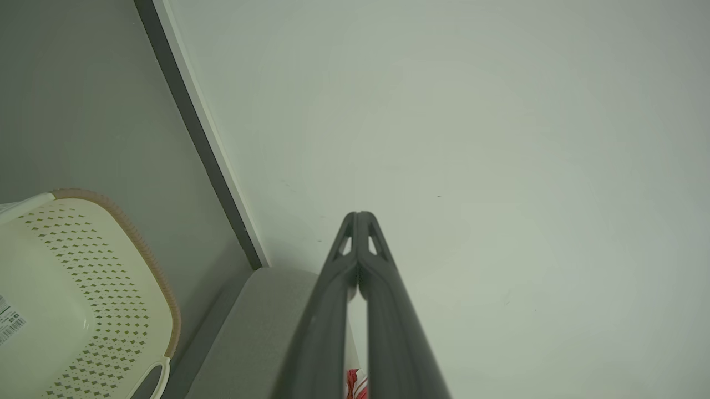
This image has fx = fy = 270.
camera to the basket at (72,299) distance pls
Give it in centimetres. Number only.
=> 38.7
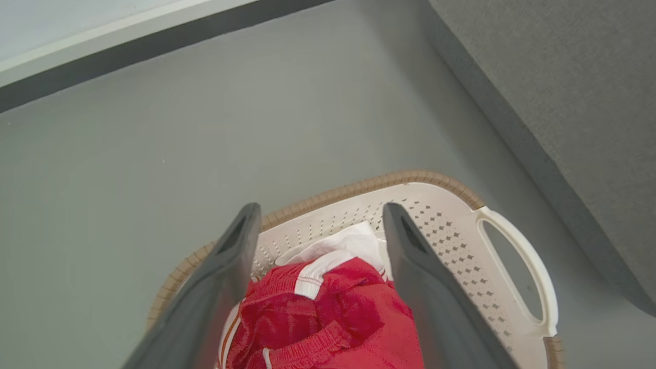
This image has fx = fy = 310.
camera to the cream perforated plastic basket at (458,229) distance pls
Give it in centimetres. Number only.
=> 30.2
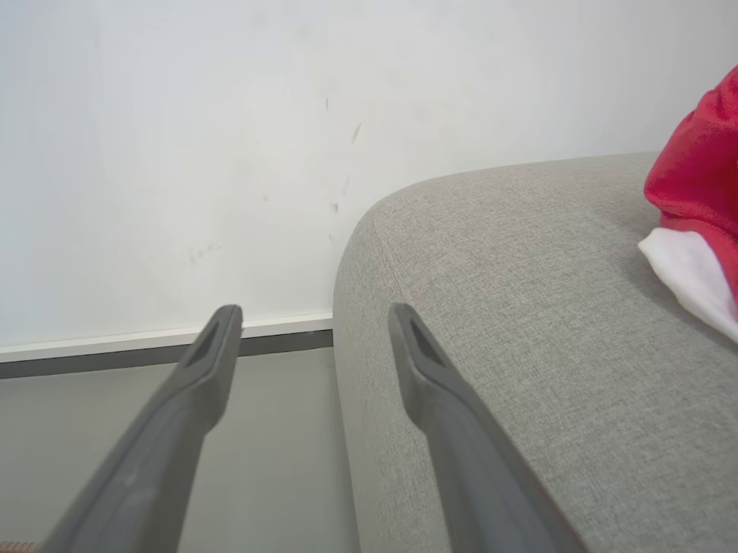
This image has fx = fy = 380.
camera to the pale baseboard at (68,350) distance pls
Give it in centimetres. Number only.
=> 55.5
